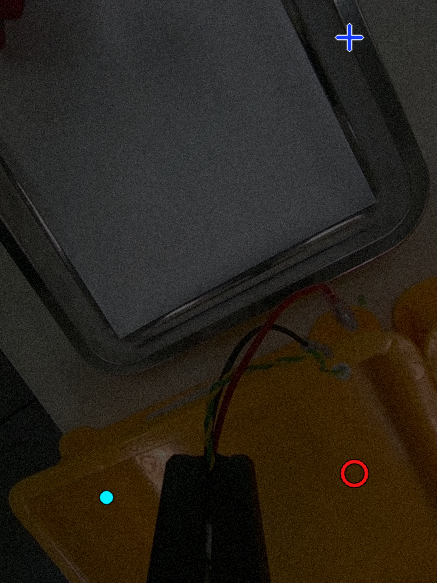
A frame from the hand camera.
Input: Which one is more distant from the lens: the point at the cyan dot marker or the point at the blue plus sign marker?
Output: The point at the cyan dot marker.
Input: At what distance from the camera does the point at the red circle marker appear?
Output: ~30.2 cm.
